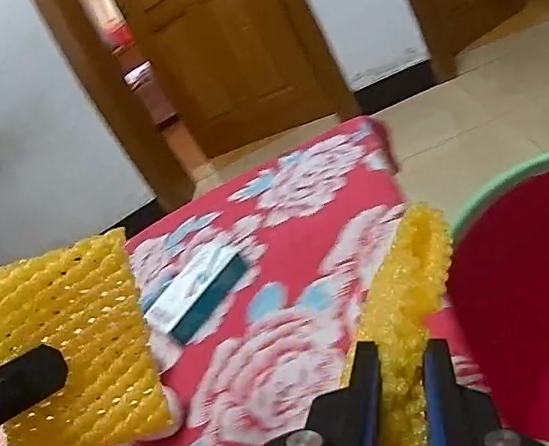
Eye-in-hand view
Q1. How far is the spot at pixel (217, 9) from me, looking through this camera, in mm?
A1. 1927mm

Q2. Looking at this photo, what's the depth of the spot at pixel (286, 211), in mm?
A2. 417mm

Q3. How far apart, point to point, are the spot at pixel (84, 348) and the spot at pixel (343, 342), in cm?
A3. 14.9cm

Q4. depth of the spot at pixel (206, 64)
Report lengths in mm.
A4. 2129mm

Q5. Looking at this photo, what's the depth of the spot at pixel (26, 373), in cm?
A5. 14.7cm

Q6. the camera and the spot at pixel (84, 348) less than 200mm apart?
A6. Yes

